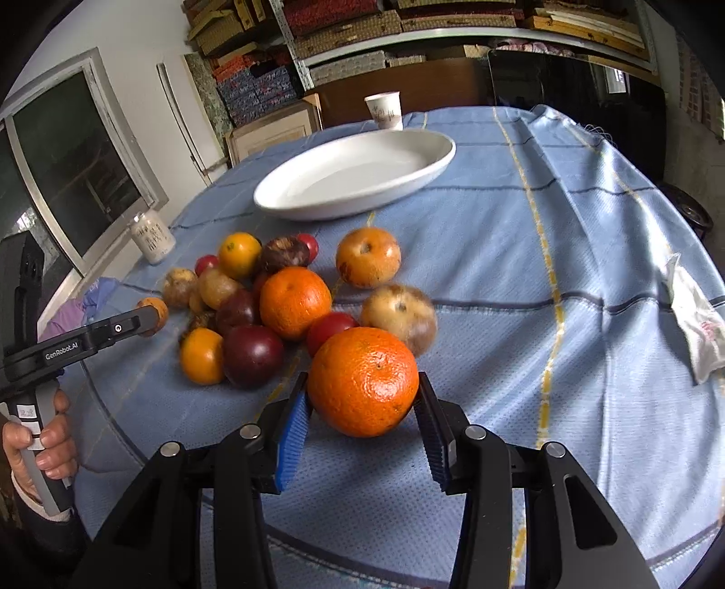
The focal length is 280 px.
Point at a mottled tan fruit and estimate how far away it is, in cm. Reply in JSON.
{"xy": [401, 309], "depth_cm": 14.1}
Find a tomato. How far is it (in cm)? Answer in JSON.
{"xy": [335, 321], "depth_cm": 15.2}
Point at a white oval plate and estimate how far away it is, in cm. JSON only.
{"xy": [361, 172], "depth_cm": 34.6}
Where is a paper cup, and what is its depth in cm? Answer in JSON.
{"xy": [384, 105], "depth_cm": 44.5}
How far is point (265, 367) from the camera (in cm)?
15.1
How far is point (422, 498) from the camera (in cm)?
10.0
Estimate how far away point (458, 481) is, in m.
0.061
